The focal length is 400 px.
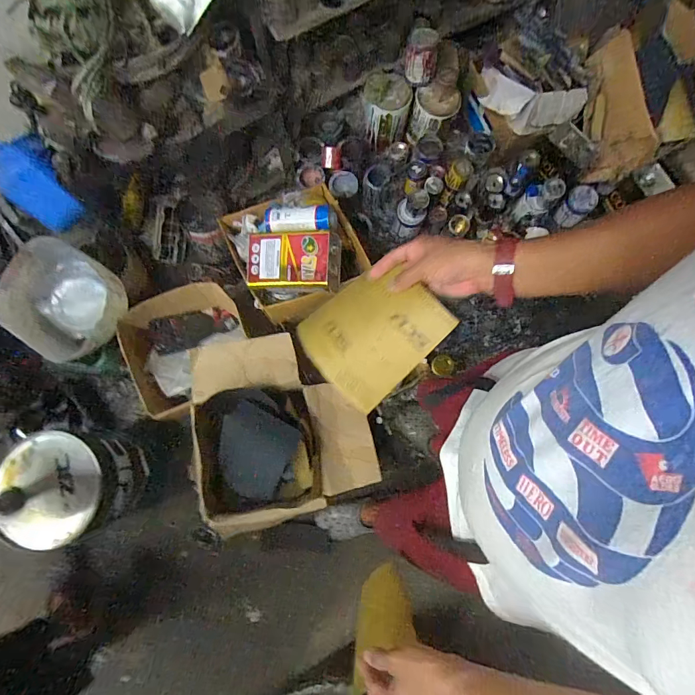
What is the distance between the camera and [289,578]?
1286 mm

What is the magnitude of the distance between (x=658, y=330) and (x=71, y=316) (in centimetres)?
148.3

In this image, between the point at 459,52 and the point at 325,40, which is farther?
the point at 459,52

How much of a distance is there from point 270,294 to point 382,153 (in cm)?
74.3

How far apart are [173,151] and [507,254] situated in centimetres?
117.6

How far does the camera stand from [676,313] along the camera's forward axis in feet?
0.758

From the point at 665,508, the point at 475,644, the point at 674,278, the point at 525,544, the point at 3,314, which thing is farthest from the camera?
the point at 3,314

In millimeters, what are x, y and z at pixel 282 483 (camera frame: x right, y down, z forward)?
(-210, 438, 1277)

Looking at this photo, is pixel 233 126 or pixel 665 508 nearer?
pixel 665 508

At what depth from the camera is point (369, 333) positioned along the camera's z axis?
0.557 metres

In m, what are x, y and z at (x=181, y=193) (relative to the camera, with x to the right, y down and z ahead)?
(-0.555, -0.515, 1.328)

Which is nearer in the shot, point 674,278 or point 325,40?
point 674,278

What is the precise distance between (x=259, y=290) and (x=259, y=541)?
81.6cm

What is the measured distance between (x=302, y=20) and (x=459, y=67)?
56.3 cm

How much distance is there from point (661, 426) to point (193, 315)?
1.354 metres

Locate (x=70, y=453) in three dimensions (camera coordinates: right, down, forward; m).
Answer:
(-0.702, 0.270, 1.008)

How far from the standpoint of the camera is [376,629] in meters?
0.608

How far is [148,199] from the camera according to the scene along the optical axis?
4.353 feet

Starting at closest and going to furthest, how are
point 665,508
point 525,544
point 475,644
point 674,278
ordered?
point 665,508 → point 674,278 → point 525,544 → point 475,644

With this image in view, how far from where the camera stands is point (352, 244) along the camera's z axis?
47.13 inches

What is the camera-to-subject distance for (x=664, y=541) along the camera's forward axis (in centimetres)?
20.0

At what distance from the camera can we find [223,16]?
1.047 metres

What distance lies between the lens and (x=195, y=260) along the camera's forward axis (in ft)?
4.875
